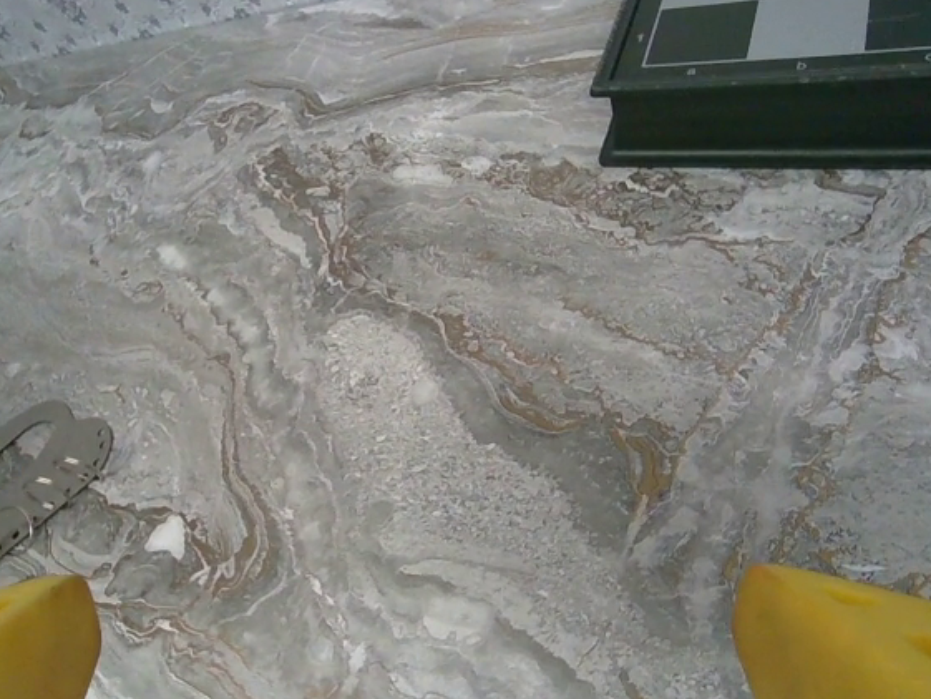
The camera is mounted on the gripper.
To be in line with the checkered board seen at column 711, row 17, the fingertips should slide 132 mm to the right.
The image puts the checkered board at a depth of 280 mm.
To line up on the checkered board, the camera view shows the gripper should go up.
